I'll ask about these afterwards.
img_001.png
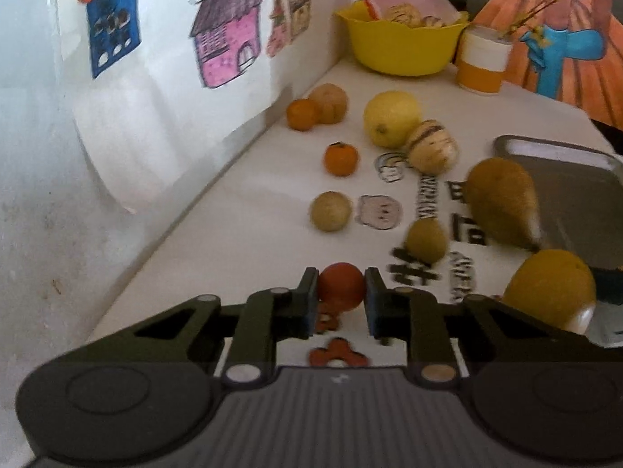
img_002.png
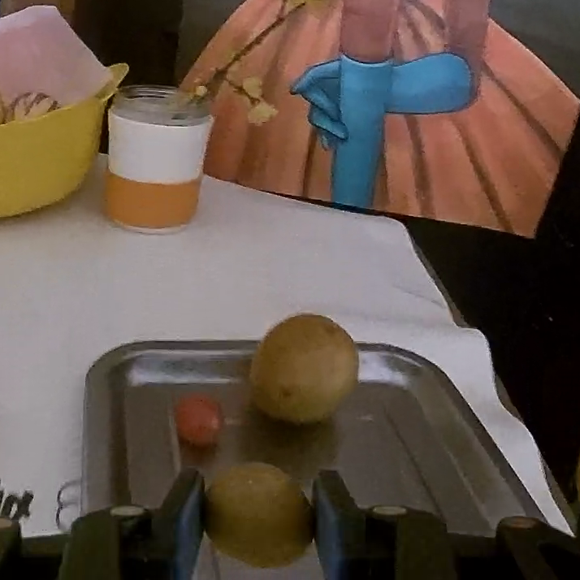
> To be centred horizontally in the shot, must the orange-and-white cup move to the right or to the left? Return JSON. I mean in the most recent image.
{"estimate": "right"}
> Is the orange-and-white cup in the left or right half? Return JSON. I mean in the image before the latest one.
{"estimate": "right"}
